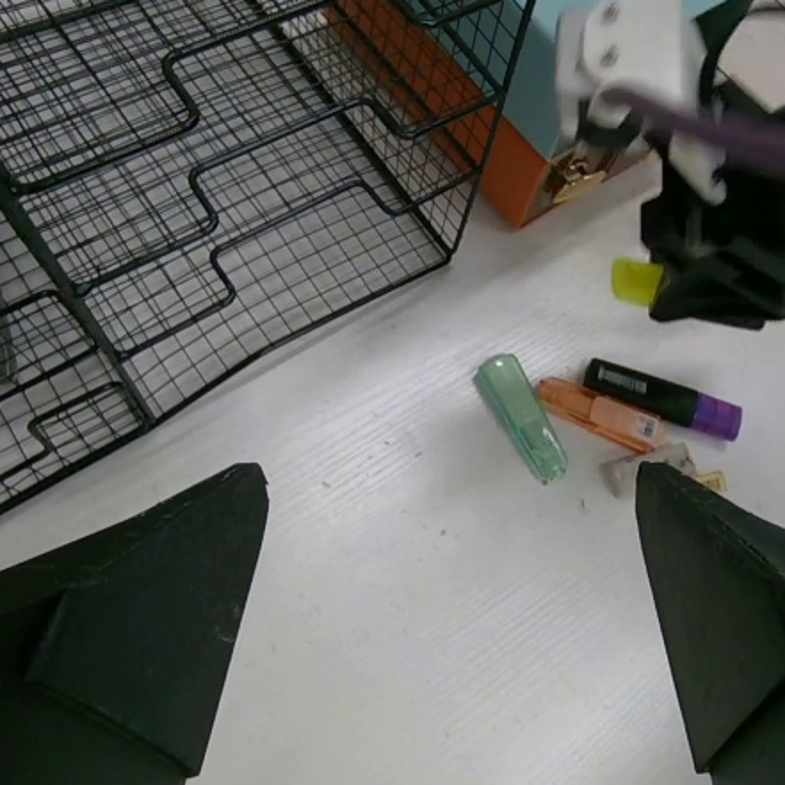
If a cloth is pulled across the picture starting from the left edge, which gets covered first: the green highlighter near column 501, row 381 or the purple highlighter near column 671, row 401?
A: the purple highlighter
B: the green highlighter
B
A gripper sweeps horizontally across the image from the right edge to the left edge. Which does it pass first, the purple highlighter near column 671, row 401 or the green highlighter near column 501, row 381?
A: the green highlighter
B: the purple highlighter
B
